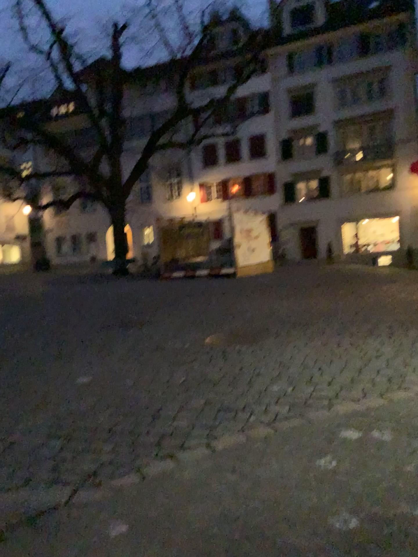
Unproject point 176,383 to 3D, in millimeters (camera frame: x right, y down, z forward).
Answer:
(-254, 885, 3701)

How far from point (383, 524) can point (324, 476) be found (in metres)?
0.41

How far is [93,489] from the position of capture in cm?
223

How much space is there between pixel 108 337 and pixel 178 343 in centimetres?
82

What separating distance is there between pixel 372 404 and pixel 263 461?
963mm

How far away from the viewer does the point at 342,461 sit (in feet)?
7.32

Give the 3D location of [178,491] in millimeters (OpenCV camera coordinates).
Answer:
(-135, 1003, 2113)

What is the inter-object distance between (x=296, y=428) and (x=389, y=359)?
1471 millimetres

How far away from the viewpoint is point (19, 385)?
3844 millimetres

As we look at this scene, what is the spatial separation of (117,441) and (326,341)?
2.48 m

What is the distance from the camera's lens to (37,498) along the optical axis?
224cm

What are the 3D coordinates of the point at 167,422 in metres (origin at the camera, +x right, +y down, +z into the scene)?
(-0.26, 0.98, 3.01)

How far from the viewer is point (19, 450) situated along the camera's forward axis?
2756mm

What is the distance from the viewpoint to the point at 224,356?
434cm

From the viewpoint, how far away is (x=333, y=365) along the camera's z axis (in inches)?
154

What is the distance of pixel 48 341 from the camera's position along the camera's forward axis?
16.1 ft

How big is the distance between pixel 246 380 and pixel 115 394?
3.36 ft

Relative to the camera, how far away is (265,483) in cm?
211
